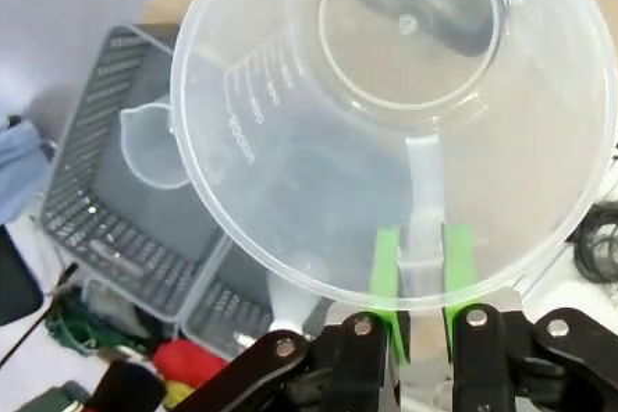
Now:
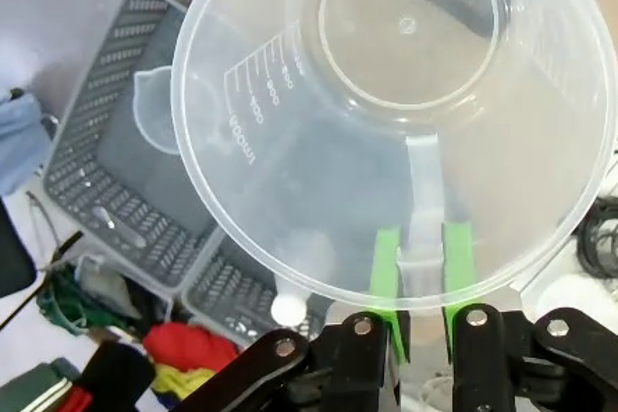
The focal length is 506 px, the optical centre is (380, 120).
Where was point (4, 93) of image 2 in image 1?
[2, 121]
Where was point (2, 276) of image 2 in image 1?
[9, 301]
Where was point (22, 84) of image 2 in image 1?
[20, 111]
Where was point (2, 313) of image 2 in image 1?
[11, 338]
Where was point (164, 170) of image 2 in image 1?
[155, 203]
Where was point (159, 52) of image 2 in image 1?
[145, 85]
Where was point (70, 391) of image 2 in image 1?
out of view
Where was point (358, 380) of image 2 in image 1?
on the gripper
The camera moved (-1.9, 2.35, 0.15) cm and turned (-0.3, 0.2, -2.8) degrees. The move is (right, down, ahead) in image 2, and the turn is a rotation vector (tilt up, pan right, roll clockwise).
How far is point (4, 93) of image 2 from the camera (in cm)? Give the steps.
Match in image 1: (2, 121)
Lens distortion: too large to triangulate
Estimated depth ≈ 129.7 cm
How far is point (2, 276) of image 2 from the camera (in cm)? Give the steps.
Match in image 1: (9, 301)
Lens distortion: too large to triangulate
Estimated depth ≈ 127.8 cm
